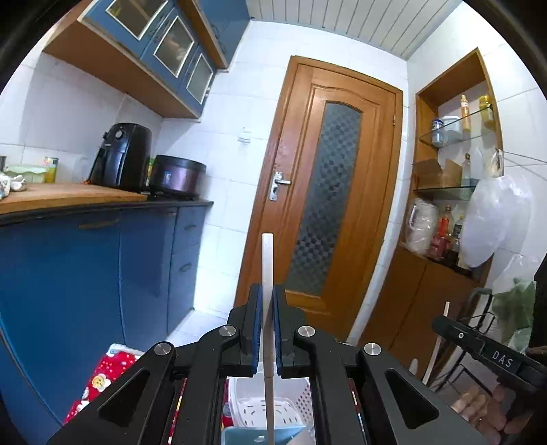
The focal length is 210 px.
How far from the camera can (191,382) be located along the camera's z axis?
1.79 inches

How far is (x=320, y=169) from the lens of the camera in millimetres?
1232

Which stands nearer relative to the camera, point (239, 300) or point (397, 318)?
point (397, 318)

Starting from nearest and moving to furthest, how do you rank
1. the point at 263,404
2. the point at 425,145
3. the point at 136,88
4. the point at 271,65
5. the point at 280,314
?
the point at 280,314 → the point at 263,404 → the point at 136,88 → the point at 425,145 → the point at 271,65

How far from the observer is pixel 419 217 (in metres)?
0.966

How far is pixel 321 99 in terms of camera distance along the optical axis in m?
1.155

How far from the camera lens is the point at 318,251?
131.2cm

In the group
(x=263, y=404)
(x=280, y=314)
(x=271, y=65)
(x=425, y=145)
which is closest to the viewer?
(x=280, y=314)

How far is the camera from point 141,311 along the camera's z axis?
0.719 meters

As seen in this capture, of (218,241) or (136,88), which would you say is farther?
(218,241)

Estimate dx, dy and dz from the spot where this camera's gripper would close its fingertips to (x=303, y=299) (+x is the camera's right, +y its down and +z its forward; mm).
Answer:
(224, 393, 1223)

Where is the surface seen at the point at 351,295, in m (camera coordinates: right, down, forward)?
(0.560, 0.413, 1.320)

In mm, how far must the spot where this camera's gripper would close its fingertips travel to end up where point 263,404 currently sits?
278

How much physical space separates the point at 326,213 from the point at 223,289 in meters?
0.835

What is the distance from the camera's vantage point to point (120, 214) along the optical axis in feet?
1.666

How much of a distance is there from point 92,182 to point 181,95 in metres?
0.653

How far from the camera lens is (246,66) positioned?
44.85 inches

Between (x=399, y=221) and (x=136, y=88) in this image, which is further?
(x=399, y=221)

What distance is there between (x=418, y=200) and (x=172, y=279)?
140.5cm

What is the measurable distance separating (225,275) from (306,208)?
0.674 m

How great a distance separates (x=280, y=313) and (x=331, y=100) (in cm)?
146.5

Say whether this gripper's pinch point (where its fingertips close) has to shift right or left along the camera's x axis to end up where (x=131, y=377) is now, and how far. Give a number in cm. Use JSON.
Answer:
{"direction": "left", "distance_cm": 4.2}

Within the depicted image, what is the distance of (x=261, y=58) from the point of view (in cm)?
112.2

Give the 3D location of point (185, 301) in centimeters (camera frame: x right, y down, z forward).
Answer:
(-53.6, 42.9, 123.4)

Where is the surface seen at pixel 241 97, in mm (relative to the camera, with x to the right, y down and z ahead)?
(-183, -906, 1182)

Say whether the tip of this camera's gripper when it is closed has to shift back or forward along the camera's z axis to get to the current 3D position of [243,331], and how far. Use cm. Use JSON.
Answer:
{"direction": "back", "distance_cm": 5.6}

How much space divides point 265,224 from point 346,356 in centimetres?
123.6
